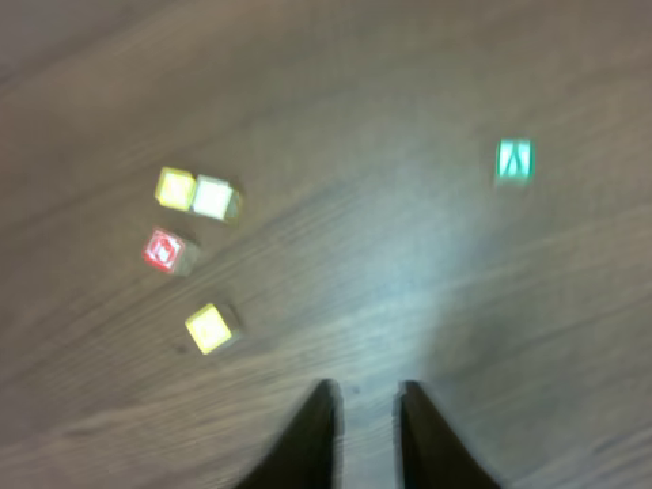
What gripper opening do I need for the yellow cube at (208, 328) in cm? Around 2.9 centimeters, I'd say.
